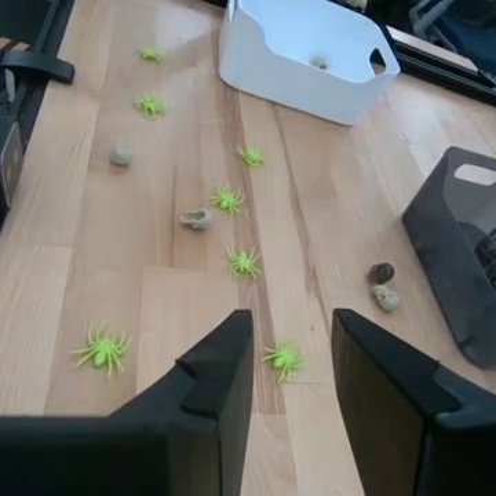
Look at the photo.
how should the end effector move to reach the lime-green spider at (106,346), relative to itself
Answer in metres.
Shift 0.093m to the left, 0.090m down and 0.129m forward.
